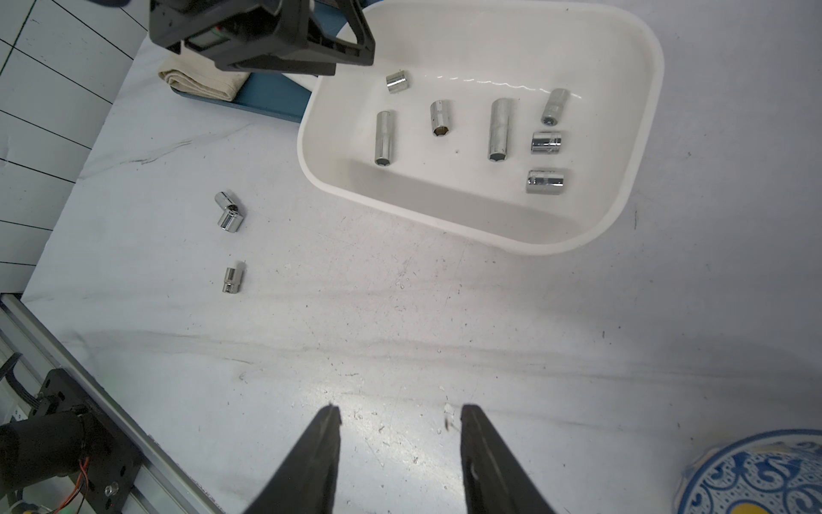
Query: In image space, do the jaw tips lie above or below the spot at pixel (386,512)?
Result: In the camera image, the jaw tips are above the spot at pixel (386,512).
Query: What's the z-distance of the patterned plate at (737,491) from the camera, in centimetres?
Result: 17.1 centimetres from the camera.
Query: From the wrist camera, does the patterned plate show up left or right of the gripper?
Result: That's right.
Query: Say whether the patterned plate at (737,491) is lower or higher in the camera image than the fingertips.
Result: The patterned plate at (737,491) is lower in the camera image.
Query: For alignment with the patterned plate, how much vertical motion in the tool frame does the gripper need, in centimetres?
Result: You need 10.5 centimetres down.
